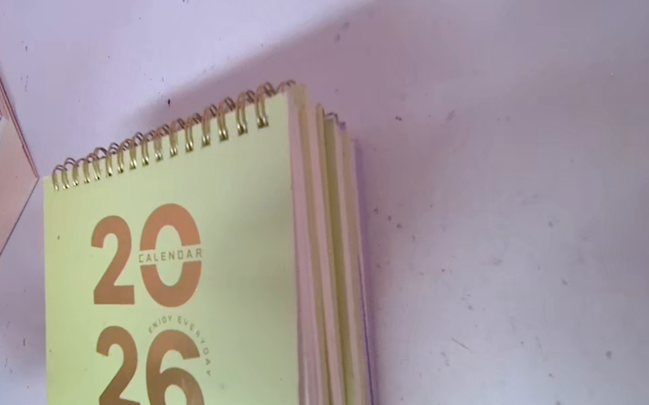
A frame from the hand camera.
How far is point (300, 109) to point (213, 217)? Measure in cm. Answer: 4.7 cm
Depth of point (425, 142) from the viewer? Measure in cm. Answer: 19.4 cm
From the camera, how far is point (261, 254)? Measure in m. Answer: 0.148 m
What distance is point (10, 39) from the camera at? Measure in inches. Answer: 15.9 in
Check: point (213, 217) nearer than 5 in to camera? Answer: no
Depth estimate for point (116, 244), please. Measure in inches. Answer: 7.3 in
